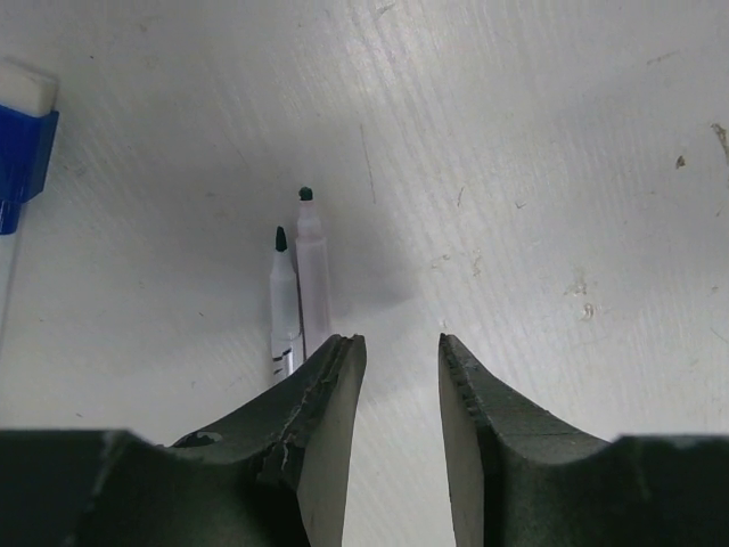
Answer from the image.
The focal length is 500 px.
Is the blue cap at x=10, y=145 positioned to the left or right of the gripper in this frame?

left

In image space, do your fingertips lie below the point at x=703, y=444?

no

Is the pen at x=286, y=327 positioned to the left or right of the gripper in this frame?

left

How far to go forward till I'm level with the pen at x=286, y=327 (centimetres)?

1.1

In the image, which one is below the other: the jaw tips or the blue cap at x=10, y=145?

the jaw tips

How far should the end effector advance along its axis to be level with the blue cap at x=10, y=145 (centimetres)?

1.5

